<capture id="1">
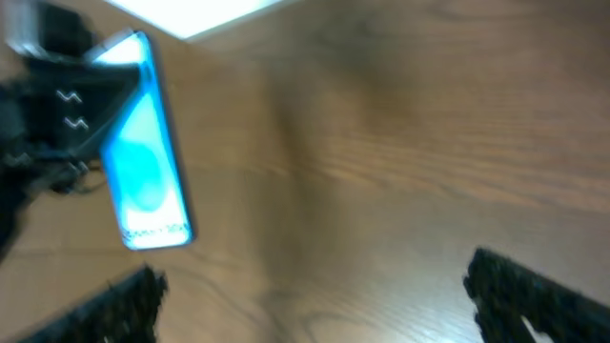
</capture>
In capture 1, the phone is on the left.
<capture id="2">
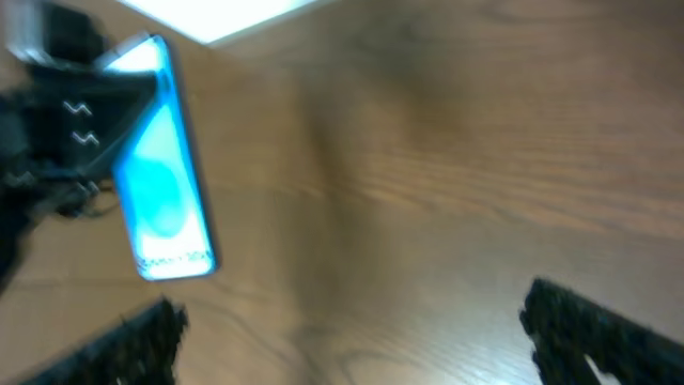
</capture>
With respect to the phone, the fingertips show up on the right side of the frame.
